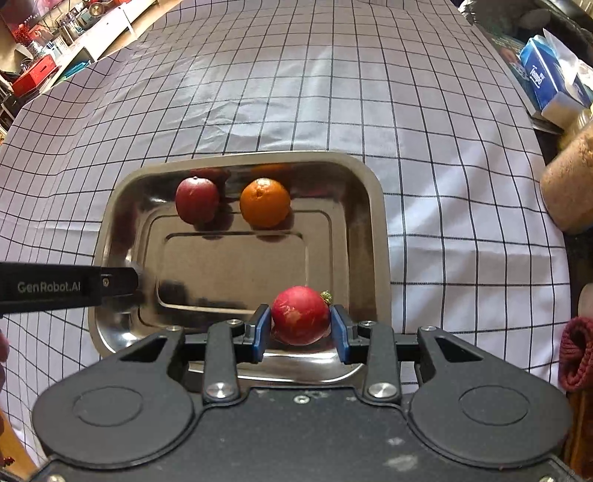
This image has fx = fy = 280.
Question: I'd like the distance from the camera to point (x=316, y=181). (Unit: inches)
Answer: About 9 inches.

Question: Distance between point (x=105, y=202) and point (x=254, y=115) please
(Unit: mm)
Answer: About 205 millimetres.

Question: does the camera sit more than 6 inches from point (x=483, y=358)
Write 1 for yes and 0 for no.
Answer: 0

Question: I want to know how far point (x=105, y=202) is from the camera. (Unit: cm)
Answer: About 27 centimetres.

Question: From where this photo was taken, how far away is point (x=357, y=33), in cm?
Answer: About 33 centimetres.

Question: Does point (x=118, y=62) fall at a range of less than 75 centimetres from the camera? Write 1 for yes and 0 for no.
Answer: 1

